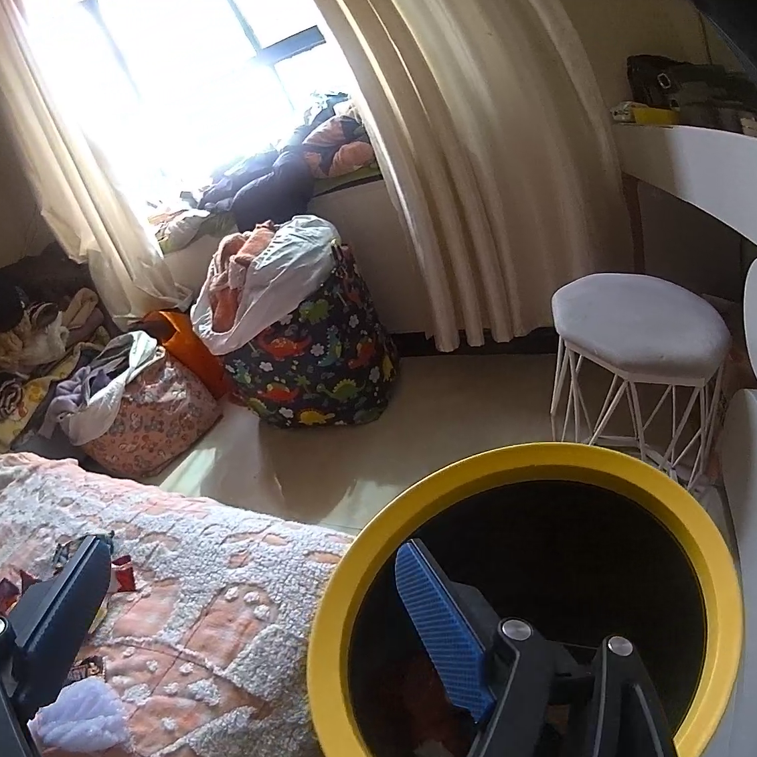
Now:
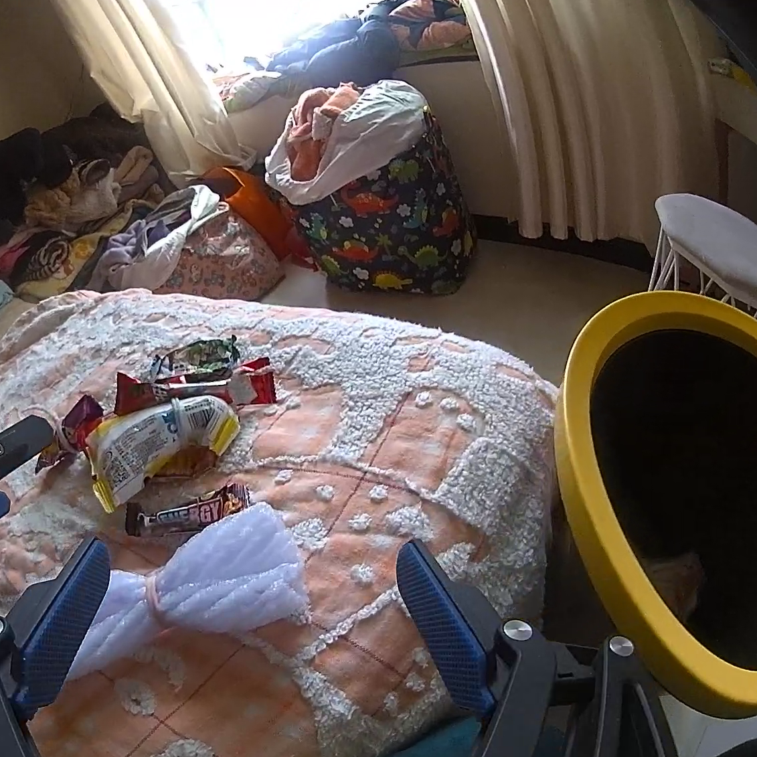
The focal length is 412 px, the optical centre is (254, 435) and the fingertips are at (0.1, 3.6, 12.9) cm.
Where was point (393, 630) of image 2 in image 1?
out of view
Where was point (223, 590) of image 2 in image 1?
[68, 728]
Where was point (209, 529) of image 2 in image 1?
[68, 687]
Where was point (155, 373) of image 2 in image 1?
[56, 561]
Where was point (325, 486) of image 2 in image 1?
[152, 661]
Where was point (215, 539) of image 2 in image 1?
[67, 696]
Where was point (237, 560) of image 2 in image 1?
[80, 710]
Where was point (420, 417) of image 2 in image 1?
[226, 610]
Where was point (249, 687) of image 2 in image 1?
out of view
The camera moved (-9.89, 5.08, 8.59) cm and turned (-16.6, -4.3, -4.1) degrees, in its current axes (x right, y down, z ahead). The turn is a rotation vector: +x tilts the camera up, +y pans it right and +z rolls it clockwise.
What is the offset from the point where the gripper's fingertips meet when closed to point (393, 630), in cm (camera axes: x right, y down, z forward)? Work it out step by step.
Same point in image 1: out of view, so can't triangulate
Depth by eye ≈ 16.1 cm
Right of the camera ≈ 6.2 cm
Down from the camera ≈ 8.7 cm
From the fingertips = (right, down, depth) - fingertips = (6.2, 8.7, 16.1) - (0.1, 3.6, 12.9) = (6.1, 5.1, 3.2) cm
Between the fingers? no
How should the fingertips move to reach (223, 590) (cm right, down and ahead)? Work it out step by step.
Same point in image 1: (68, 728)
Lens distortion: too large to triangulate
Depth by eye ≈ 15.9 cm
Right of the camera ≈ -1.2 cm
Down from the camera ≈ 6.3 cm
From the fingertips = (right, down, depth) - fingertips = (-1.2, 6.3, 15.9) - (0.1, 3.6, 12.9) = (-1.3, 2.7, 3.0) cm
Between the fingers? no
